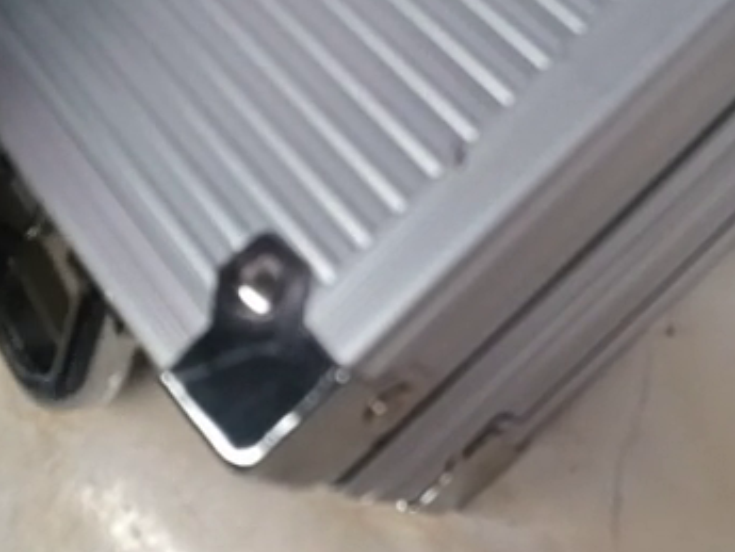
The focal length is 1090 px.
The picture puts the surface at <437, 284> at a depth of 10.4 centimetres.
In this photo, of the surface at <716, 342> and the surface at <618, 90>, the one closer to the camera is the surface at <618, 90>.
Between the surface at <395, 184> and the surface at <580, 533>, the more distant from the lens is the surface at <580, 533>.
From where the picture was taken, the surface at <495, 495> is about 15.8 centimetres away.
